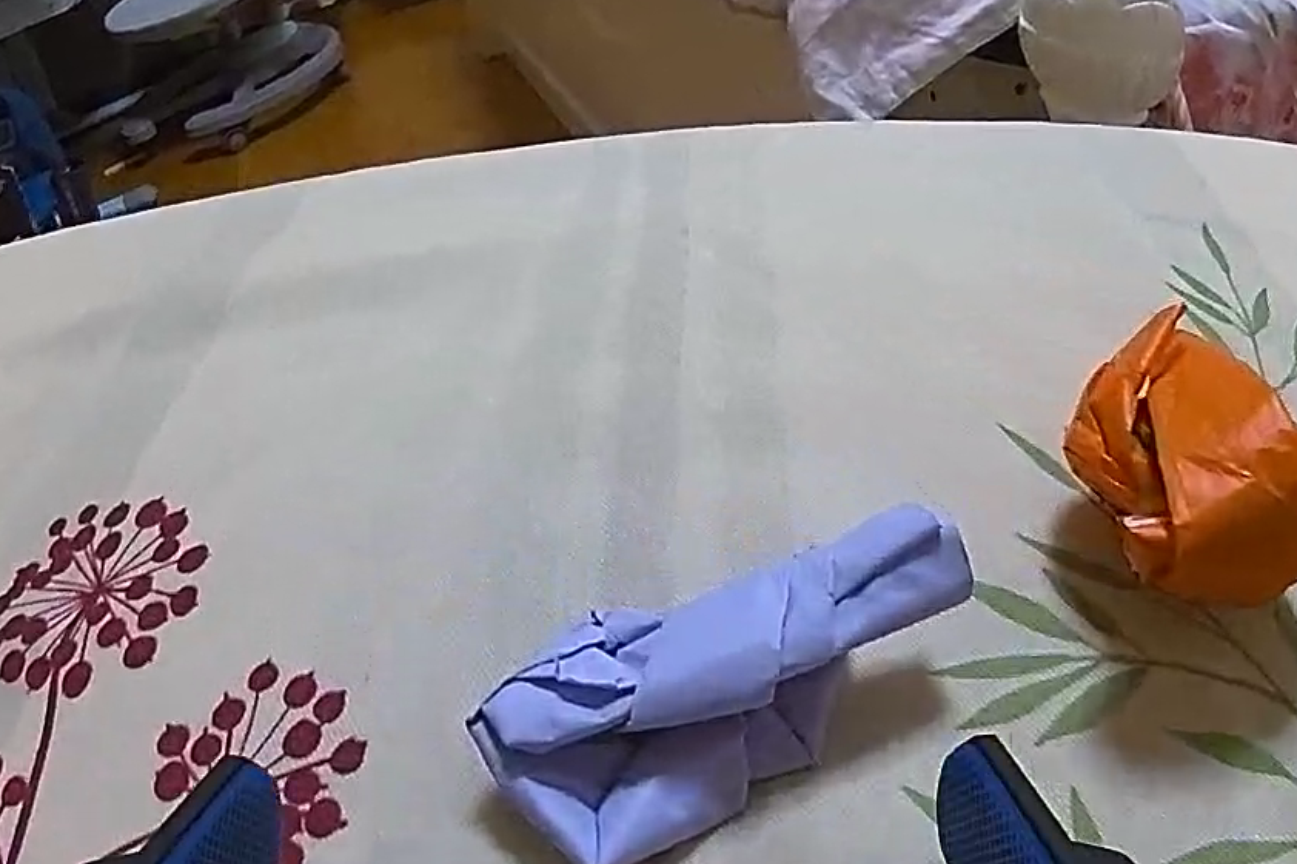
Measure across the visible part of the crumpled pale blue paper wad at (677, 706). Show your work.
Actual span ~ 7.2 cm
Opposite edges: (510, 801), (963, 546)
Apparent span = sqrt((963 - 510)**2 + (801 - 546)**2) = 520 px
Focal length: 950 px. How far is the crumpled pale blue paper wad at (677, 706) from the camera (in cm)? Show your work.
Depth = focal length * actual span / apparent span = 950 * 7.2 / 520 = 13.2 cm
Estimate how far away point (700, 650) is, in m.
0.125
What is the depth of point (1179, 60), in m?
0.386
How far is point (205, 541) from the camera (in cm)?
18.3
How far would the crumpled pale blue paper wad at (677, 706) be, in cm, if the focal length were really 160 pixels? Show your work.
Depth = focal length * actual span / apparent span = 160 * 7.2 / 520 = 2.2 cm
